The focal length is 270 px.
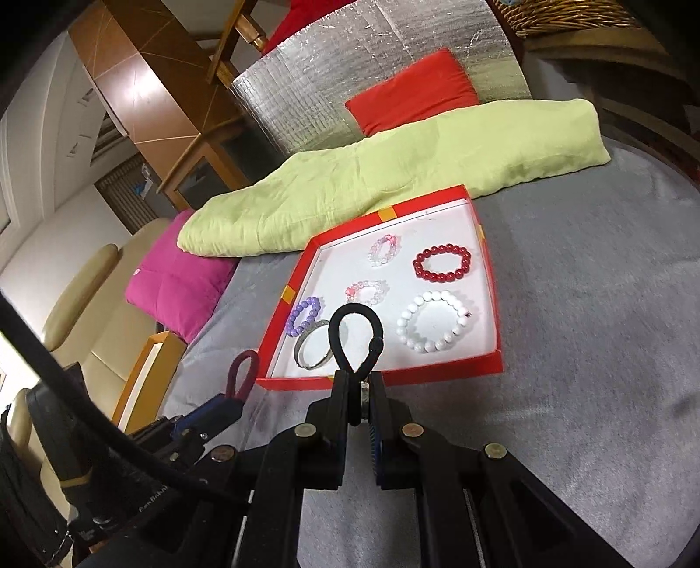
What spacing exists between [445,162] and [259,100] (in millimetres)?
880

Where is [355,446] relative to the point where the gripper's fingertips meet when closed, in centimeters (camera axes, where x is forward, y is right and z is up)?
(6.8, -0.1, -7.6)

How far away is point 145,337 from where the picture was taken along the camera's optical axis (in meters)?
0.649

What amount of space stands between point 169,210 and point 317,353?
4646mm

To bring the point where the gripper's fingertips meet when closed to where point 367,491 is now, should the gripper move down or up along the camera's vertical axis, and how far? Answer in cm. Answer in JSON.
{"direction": "down", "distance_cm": 10.0}

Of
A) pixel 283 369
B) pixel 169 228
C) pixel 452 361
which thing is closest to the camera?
pixel 452 361

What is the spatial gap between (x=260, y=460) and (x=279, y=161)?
1176 mm

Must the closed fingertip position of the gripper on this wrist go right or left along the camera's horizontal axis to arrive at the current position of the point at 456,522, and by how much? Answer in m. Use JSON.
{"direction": "right", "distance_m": 0.021}

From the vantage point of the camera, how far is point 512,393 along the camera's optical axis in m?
0.160

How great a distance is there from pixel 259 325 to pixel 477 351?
329 mm

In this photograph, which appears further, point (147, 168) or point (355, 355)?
point (147, 168)

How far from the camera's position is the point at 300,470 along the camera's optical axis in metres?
0.066

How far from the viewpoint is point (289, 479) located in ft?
0.186

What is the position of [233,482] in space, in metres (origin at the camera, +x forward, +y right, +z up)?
(0.058, -0.034, -0.049)

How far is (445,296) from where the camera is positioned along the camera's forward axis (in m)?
0.237

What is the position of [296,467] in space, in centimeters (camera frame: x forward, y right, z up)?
(6.3, -1.6, -4.4)

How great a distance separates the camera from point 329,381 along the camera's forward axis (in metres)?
0.232

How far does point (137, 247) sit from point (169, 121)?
0.539 metres

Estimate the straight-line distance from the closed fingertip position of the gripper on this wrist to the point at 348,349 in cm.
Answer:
14.1

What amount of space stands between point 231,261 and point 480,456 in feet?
2.196

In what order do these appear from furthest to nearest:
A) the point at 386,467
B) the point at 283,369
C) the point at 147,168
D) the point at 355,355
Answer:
the point at 147,168 > the point at 283,369 > the point at 355,355 > the point at 386,467

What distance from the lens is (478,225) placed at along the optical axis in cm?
24.8

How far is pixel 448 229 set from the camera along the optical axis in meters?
0.313

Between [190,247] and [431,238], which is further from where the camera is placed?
[190,247]

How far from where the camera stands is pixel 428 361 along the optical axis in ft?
0.693

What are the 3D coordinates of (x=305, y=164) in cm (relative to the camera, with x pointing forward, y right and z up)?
(63.4, -13.1, 38.2)

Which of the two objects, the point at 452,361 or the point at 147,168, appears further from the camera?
the point at 147,168
